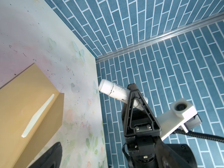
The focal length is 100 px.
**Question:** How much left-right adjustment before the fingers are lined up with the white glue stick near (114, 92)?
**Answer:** right by 13 mm

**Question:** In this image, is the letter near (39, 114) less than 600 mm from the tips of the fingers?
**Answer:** yes

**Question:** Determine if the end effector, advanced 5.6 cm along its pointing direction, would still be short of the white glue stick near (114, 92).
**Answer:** yes

